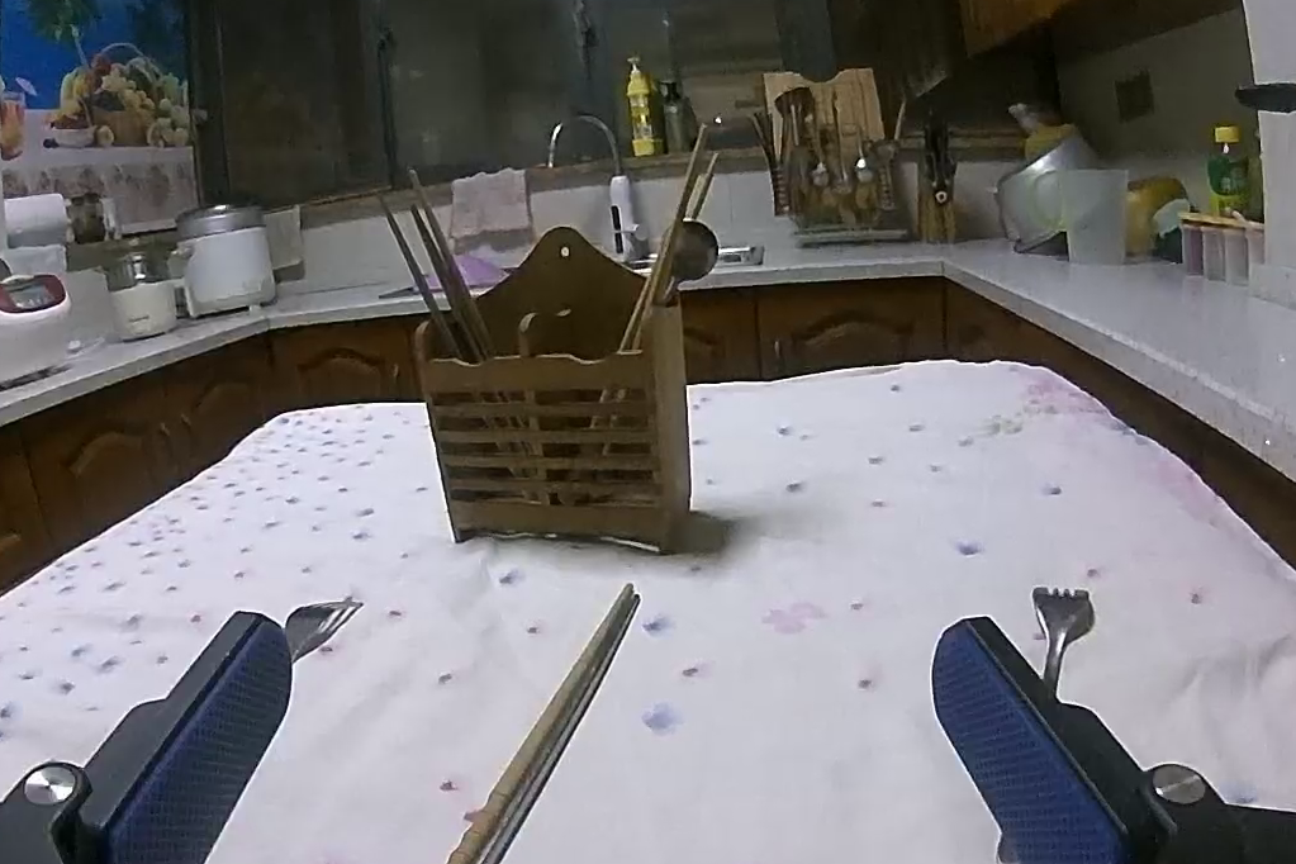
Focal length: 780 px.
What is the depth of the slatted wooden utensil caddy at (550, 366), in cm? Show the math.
Real size ≈ 18.8 cm
Endpoints: (545, 235), (558, 535)
Apparent size = √((558 − 545)² + (535 − 235)²) = 300 px
Distance from the camera = focal length × real size ÷ apparent size = 780 × 18.8 ÷ 300 = 48.9 cm
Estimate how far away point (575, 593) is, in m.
0.402
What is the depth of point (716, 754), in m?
0.266
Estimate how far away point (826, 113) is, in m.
1.665
